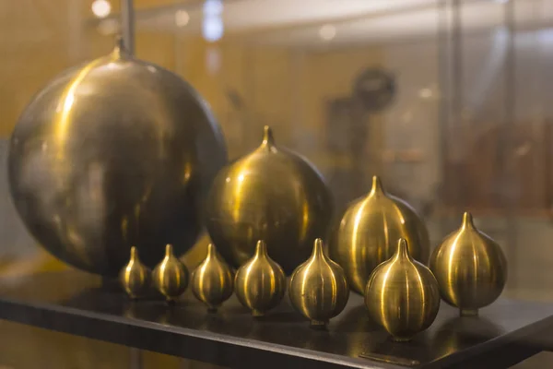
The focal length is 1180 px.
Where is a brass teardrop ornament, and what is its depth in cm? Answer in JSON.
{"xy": [268, 206], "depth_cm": 120.2}
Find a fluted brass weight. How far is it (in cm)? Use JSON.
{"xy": [319, 287], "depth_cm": 104.6}
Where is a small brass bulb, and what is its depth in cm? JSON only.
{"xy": [403, 294], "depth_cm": 99.4}
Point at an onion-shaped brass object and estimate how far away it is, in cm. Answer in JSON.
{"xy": [113, 162], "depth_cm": 124.5}
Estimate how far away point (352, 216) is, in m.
1.14
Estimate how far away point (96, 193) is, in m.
1.25
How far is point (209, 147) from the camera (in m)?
1.32
